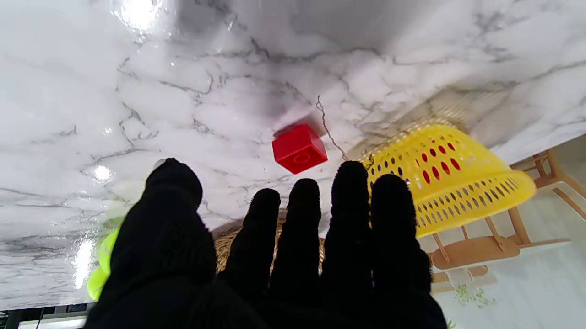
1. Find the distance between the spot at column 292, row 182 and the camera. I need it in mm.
279 millimetres
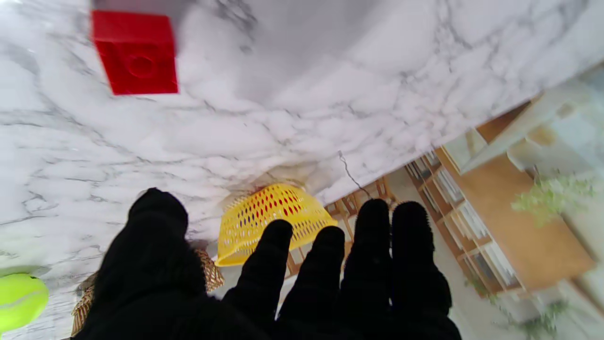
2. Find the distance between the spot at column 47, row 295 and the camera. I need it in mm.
327 millimetres
